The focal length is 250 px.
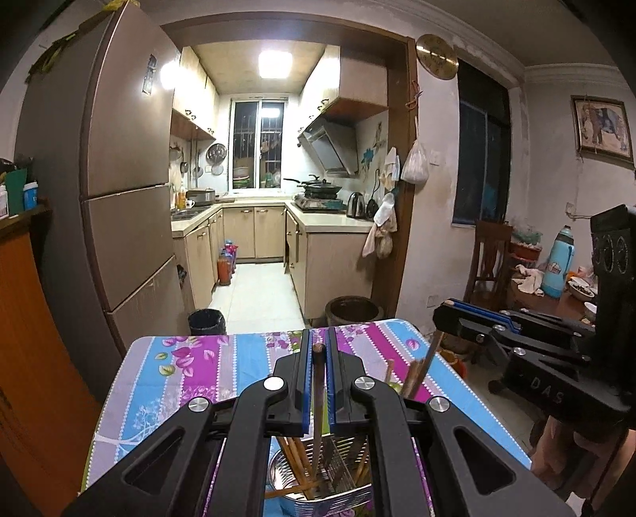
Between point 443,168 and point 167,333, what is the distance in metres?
1.75

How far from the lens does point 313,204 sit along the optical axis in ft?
6.67

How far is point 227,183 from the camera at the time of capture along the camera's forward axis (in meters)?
2.98

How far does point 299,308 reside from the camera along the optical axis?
211.7 cm

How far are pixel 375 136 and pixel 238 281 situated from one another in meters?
1.97

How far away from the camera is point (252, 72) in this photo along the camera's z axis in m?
1.92

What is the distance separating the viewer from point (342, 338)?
1.942 ft

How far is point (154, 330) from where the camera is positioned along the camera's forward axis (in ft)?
2.62

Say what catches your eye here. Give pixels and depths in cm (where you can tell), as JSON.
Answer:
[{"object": "black bin", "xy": [206, 322]}, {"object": "chair", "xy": [487, 258], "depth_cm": 156.4}, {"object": "brown chopstick", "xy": [316, 413]}, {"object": "steel utensil holder", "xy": [338, 495]}, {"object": "dark pot", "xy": [352, 312], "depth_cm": 169.3}]

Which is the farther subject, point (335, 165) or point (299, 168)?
point (299, 168)

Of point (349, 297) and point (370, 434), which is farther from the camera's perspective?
point (349, 297)

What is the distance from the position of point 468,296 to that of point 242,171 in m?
3.07

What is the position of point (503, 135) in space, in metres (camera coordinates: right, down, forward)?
(1.593, -1.152, 1.389)

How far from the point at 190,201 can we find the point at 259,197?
908 mm

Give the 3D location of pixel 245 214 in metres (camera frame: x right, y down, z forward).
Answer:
(-0.853, -0.677, 2.792)

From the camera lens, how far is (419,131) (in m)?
1.16

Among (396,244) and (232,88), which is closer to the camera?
(396,244)

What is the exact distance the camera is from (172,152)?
207.0 cm
